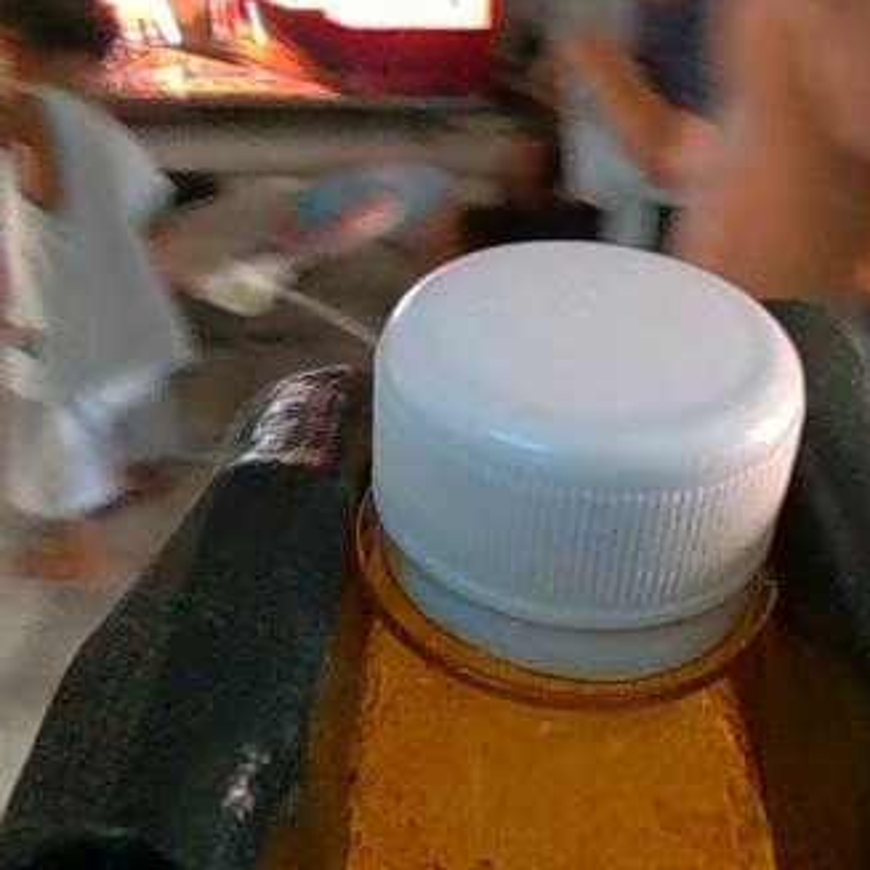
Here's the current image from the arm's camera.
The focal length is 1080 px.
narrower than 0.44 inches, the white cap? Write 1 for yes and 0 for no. 0
